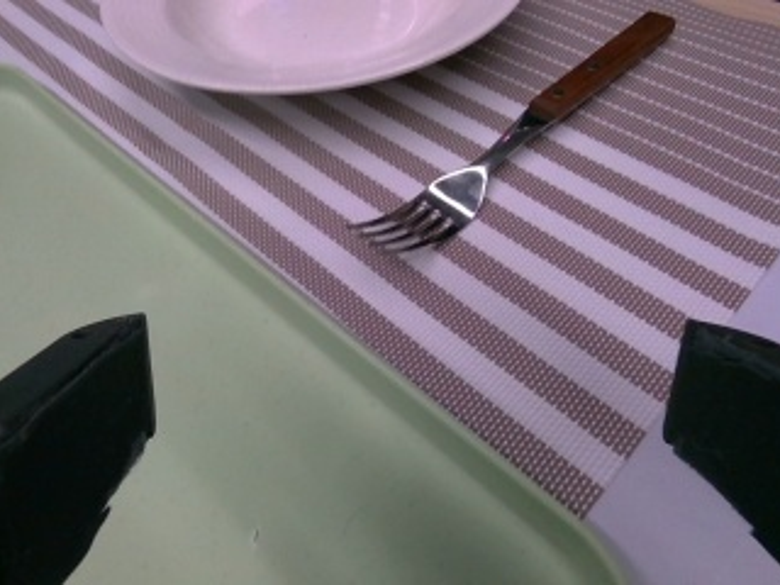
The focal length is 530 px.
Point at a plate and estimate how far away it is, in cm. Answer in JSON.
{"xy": [225, 45], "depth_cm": 27.1}
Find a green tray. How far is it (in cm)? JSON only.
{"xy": [310, 478], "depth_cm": 15.3}
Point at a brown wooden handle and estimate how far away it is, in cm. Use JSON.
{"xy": [644, 35], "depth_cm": 24.6}
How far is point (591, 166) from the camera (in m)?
0.216
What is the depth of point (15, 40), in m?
0.312
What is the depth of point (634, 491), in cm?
14.7
